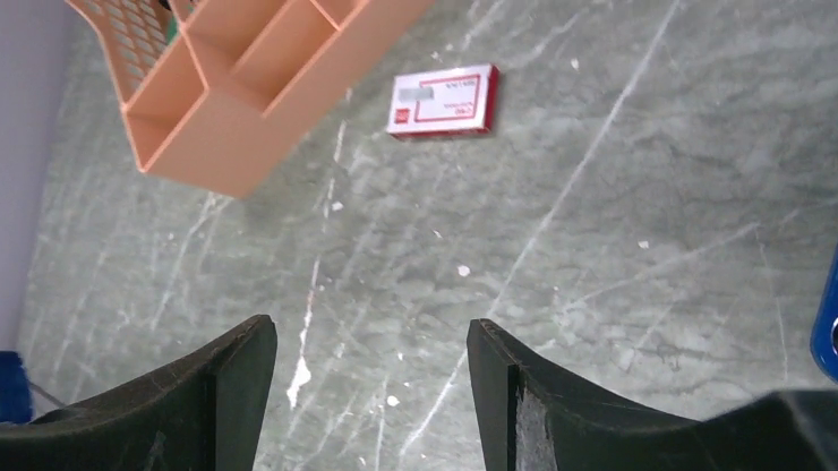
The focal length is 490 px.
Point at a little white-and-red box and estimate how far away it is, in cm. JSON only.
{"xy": [442, 102], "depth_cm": 30.4}
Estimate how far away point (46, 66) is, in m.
0.65
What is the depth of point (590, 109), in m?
0.26
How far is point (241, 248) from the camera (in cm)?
40.9
